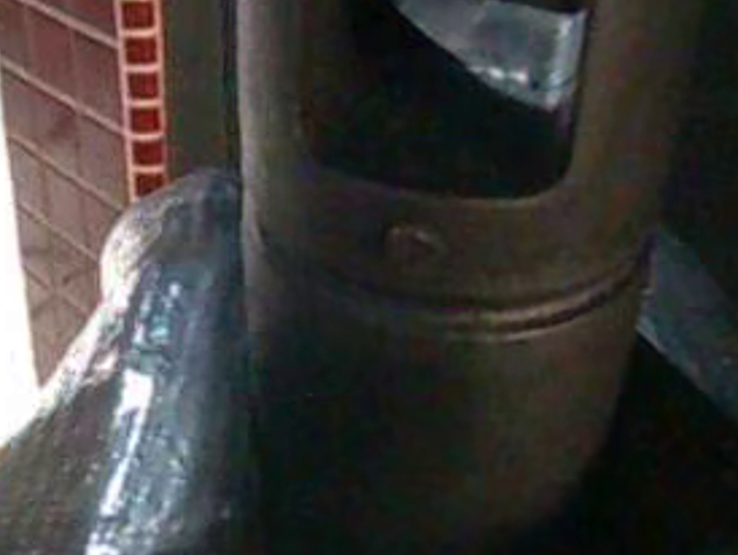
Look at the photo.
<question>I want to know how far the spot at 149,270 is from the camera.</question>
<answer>Depth: 7.1cm.</answer>
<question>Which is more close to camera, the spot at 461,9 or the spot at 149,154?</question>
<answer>Going with the spot at 461,9.</answer>
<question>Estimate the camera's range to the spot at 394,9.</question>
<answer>6.3cm.</answer>
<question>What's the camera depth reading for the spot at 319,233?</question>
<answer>It's 5.7cm away.</answer>
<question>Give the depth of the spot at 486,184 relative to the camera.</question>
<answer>The camera is 5.5cm from the spot at 486,184.</answer>
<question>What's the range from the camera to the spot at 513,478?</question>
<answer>Its depth is about 6.3cm.</answer>
